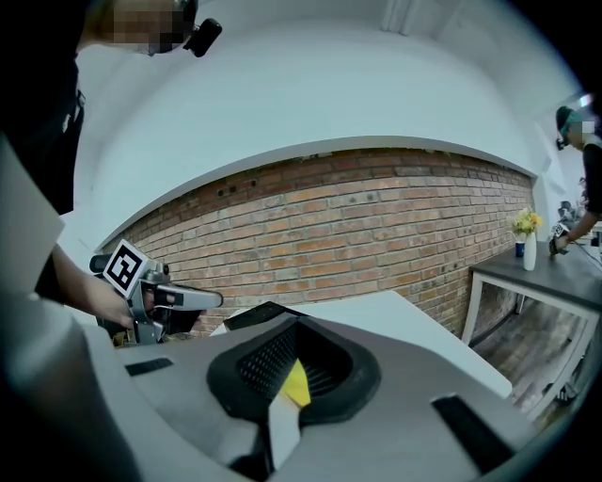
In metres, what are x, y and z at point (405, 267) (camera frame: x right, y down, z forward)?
(0.507, 0.109, 0.593)

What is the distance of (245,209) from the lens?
65.9 cm

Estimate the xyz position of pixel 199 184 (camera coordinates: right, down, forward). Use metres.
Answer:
(-0.514, -0.307, 0.605)

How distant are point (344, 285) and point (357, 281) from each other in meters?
0.064

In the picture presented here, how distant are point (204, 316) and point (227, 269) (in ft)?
1.243

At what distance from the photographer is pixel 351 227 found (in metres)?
0.613

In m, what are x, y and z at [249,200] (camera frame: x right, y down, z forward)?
(-0.249, -0.220, 0.654)

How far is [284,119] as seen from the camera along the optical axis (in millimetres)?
482

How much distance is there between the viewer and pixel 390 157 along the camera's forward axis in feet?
1.869

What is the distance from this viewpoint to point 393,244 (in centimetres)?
59.5

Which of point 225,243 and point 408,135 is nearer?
point 408,135

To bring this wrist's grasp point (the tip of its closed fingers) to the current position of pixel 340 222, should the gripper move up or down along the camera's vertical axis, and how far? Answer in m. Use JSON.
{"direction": "up", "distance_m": 0.154}

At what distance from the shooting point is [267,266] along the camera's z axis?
2.174 feet

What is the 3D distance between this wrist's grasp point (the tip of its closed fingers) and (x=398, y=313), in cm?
50.8

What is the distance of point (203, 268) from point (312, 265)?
60.3 centimetres

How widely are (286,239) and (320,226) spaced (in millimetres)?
165

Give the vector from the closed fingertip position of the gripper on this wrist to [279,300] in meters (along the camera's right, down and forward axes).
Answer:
(-0.096, 0.218, 0.559)

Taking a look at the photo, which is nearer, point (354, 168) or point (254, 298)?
point (354, 168)

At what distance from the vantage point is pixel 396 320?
0.385m

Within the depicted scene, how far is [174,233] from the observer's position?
718 millimetres

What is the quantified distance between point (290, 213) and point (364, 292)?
0.506 m

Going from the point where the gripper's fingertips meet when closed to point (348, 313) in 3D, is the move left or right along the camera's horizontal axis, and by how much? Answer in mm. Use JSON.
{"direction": "right", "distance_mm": 191}

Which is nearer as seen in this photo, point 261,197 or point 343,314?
point 343,314

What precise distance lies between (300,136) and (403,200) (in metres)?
0.546

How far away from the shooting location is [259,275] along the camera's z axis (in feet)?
2.197
